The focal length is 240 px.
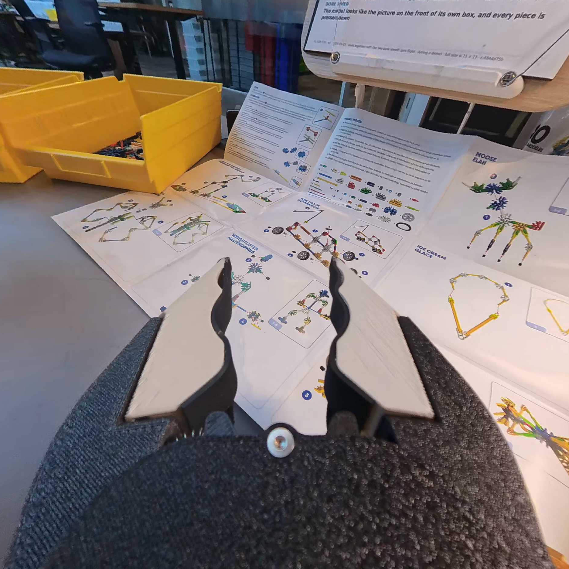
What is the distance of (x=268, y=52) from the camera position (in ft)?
13.017

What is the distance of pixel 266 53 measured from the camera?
13.072 ft

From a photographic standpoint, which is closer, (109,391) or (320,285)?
(109,391)

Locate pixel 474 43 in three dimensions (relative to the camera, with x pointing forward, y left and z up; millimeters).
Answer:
(248, -193, 244)

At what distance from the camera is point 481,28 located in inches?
9.60

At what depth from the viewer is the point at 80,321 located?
0.697ft

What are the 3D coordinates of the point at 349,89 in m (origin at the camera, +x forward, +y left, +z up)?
(3.521, -0.947, 2.800)

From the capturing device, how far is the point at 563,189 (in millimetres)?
266

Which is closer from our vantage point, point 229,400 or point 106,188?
point 229,400

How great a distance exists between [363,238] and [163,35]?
7.020 m

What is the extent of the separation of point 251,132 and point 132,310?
14.76 inches

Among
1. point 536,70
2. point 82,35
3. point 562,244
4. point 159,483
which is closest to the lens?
point 159,483

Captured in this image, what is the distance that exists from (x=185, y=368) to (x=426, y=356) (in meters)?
0.073

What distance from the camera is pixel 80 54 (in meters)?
2.528

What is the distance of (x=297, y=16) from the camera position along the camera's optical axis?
3.466 metres

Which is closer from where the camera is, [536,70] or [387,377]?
[387,377]

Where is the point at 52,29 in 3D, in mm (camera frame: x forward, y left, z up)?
(2789, 2649, 2910)

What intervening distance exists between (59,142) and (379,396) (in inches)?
22.54

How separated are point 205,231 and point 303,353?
0.202 meters

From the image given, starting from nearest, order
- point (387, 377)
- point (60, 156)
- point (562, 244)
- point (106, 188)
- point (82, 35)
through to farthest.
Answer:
point (387, 377), point (562, 244), point (60, 156), point (106, 188), point (82, 35)

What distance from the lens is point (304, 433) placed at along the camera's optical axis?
0.525ft

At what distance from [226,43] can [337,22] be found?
5673mm

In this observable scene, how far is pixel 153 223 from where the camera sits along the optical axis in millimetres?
317
